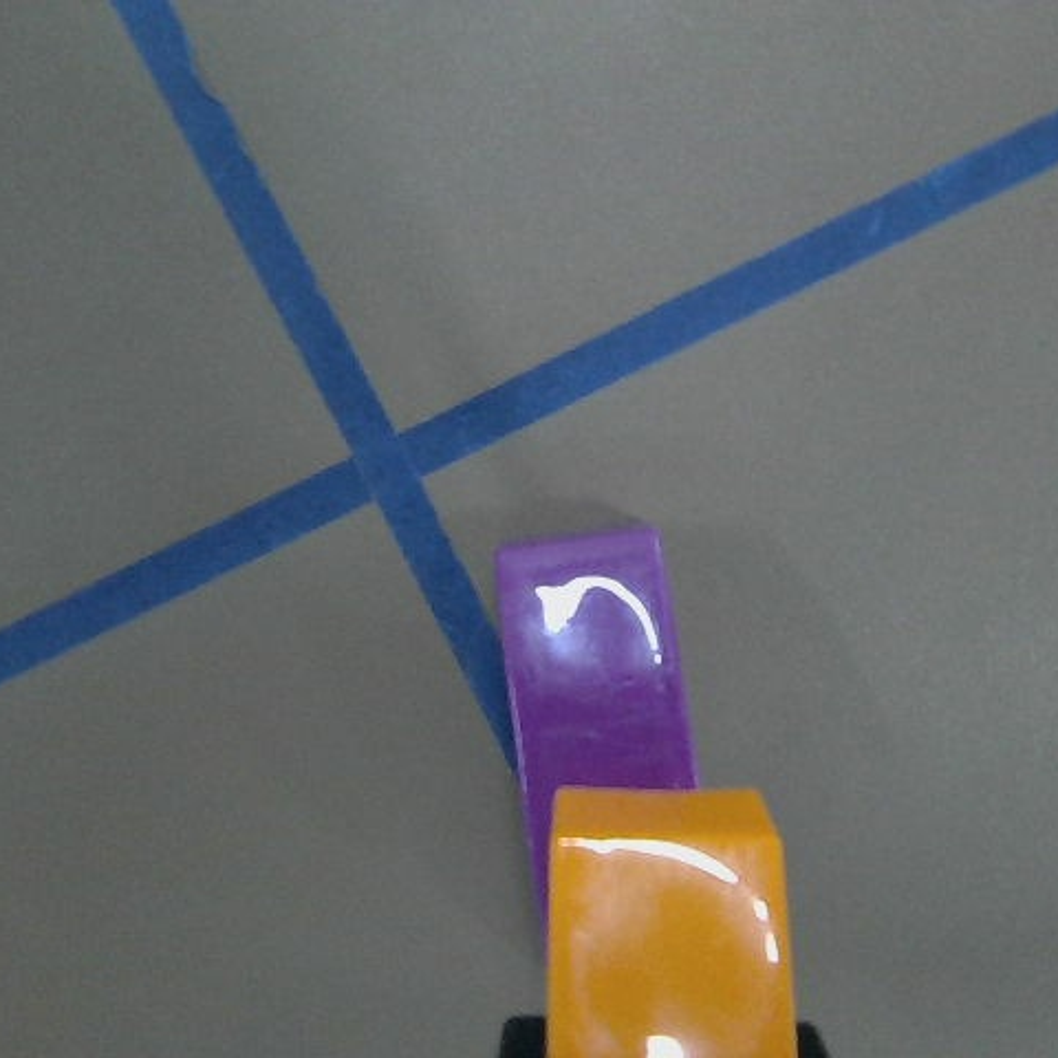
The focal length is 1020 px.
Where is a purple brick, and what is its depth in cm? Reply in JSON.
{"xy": [587, 660], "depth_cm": 18.5}
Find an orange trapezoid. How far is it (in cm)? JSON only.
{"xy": [664, 926], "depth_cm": 13.6}
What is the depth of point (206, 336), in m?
0.207
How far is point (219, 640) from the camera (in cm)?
21.1
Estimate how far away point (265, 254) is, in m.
0.205
